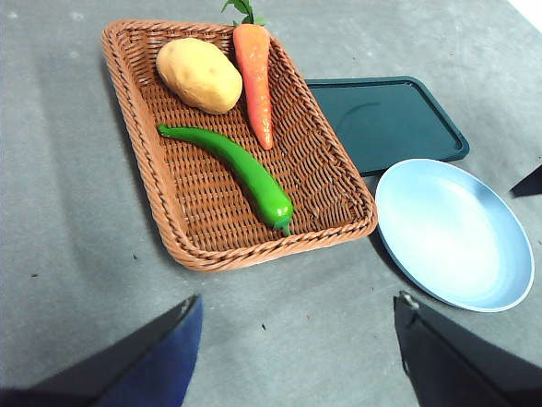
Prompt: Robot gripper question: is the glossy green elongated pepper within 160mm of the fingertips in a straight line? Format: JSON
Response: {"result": false}

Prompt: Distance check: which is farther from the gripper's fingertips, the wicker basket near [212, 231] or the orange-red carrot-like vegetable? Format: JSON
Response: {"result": "orange-red carrot-like vegetable"}

